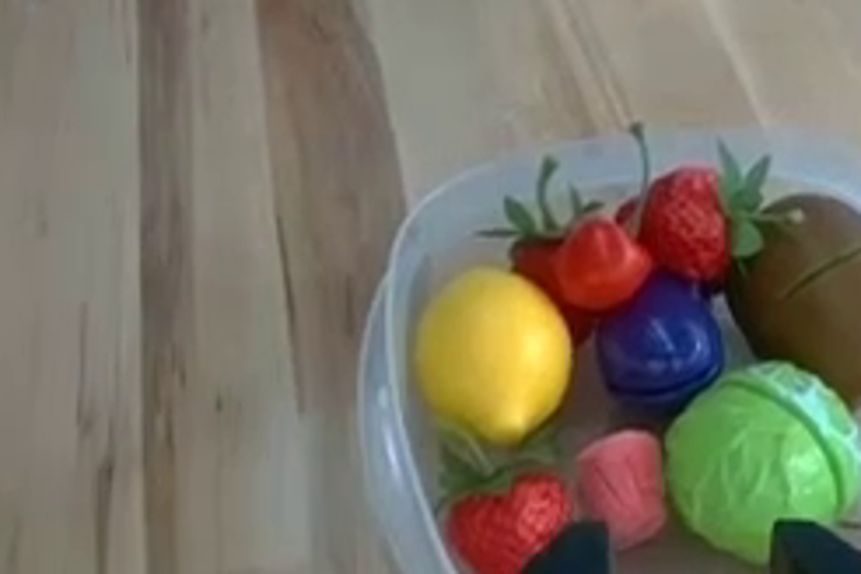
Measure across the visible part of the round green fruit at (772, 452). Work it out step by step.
Actual size ≈ 5.2 cm
Edges: (675, 508), (848, 409)
Size in pixels = √((848 - 675)² + (508 - 409)²) = 199 px
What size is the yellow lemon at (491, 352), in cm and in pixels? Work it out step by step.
Actual size ≈ 4.4 cm
Edges: (421, 317), (565, 389)
Size in pixels = √((565 - 421)² + (389 - 317)²) = 161 px
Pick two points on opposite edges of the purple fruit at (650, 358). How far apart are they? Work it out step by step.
Actual size ≈ 3.6 cm
Edges: (613, 393), (708, 305)
Size in pixels = √((708 - 613)² + (393 - 305)²) = 129 px
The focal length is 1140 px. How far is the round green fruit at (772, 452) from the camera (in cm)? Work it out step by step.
Distance from the camera = focal length × actual size / size in pixels = 1140 × 5.2 / 199 = 29.8 cm
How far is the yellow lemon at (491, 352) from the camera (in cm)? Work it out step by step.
Distance from the camera = focal length × actual size / size in pixels = 1140 × 4.4 / 161 = 31.2 cm
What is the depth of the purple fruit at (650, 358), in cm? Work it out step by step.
Distance from the camera = focal length × actual size / size in pixels = 1140 × 3.6 / 129 = 31.8 cm
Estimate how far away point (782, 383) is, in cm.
29.4
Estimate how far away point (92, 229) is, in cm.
37.1
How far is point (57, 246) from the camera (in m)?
0.366
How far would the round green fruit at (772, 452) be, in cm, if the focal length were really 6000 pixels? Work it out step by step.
Distance from the camera = focal length × actual size / size in pixels = 6000 × 5.2 / 199 = 156.8 cm
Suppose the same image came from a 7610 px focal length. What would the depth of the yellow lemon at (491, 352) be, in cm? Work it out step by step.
Distance from the camera = focal length × actual size / size in pixels = 7610 × 4.4 / 161 = 208.0 cm
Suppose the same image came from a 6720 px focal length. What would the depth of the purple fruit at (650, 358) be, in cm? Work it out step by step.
Distance from the camera = focal length × actual size / size in pixels = 6720 × 3.6 / 129 = 187.5 cm
